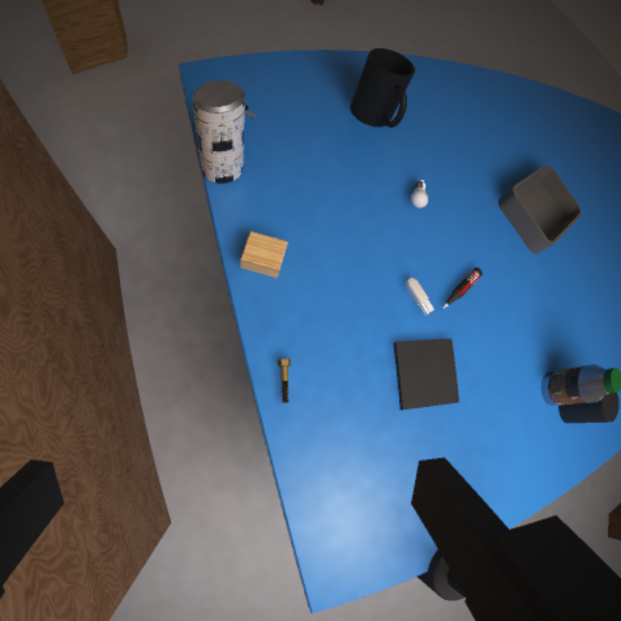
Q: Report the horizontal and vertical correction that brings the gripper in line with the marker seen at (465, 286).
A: right: 26.7 cm and up: 5.2 cm
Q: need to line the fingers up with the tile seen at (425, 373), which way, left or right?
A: right
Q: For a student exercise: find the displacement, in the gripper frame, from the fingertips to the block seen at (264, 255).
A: right: 1.3 cm, up: 7.8 cm and forward: 31.3 cm
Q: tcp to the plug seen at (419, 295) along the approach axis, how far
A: approx. 32.1 cm
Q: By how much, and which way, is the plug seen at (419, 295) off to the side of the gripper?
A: right: 19.6 cm
